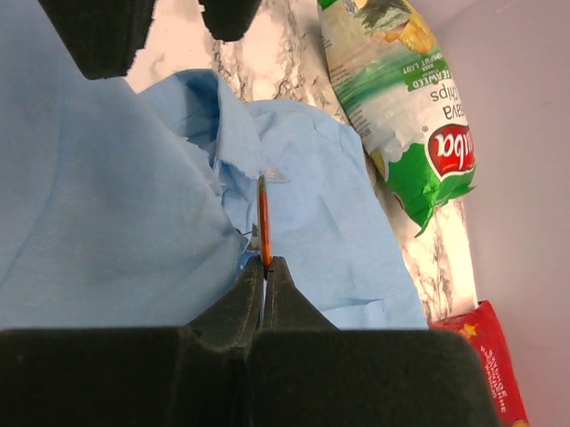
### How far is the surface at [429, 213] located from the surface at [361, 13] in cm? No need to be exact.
Approximately 20 cm.

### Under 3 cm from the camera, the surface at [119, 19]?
No.

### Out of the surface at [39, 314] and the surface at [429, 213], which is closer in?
The surface at [39, 314].

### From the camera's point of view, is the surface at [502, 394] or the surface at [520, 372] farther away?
The surface at [520, 372].

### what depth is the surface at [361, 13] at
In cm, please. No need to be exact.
Approximately 35 cm.

